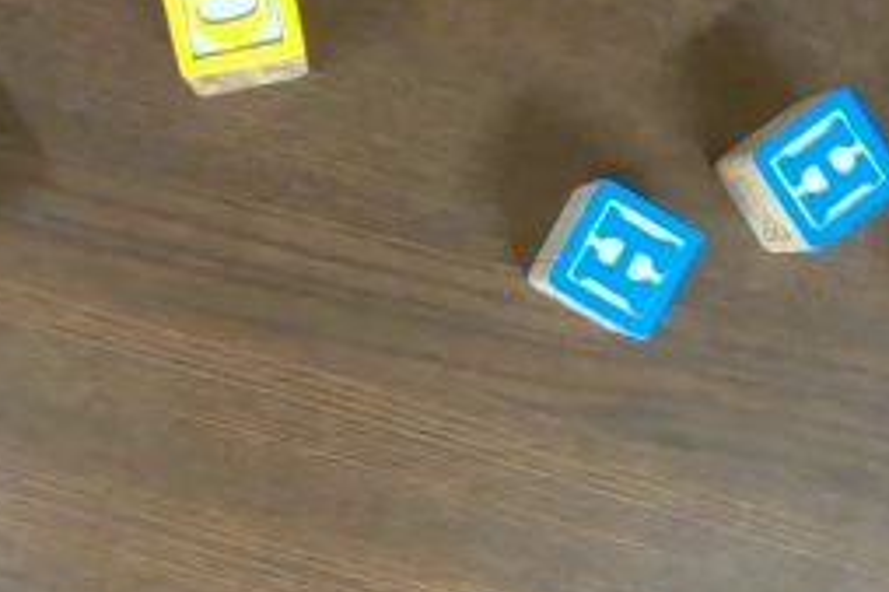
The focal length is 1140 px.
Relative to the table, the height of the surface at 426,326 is 0.0 centimeters.
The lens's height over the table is 30.9 centimeters.
